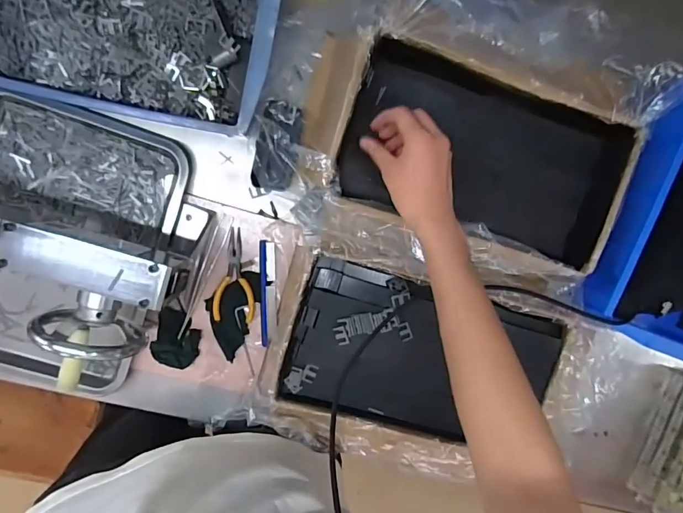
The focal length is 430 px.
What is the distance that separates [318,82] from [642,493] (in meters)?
0.794

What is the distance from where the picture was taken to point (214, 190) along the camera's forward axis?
58.7 cm

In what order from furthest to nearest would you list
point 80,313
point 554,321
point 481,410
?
point 554,321, point 80,313, point 481,410

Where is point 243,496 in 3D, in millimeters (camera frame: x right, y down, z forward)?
(-93, 227, 406)

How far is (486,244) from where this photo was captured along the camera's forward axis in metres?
0.544

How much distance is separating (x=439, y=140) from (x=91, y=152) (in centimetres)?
42.3

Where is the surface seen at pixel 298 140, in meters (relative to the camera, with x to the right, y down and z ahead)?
(-0.055, -0.151, 0.555)

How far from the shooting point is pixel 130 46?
49.2 centimetres

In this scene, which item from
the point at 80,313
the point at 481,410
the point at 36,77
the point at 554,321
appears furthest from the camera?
the point at 554,321

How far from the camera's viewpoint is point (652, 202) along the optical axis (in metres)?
0.544

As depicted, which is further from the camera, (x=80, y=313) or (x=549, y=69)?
(x=549, y=69)

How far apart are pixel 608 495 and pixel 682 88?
61.5cm

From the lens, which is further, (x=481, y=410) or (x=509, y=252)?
(x=509, y=252)

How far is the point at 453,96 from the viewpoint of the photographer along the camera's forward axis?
57.6cm

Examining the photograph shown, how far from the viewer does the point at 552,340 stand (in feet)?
1.916

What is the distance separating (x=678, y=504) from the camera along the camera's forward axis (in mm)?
634

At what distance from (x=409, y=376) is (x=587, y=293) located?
0.272m

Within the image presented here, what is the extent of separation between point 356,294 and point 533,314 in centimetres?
23.9

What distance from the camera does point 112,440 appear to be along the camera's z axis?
1.985 ft

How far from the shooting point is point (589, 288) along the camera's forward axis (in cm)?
59.3

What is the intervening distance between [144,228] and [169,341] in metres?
0.153

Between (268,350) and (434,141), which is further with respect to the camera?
(268,350)

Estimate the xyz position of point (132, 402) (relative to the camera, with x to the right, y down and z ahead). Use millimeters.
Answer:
(-287, 199, 587)
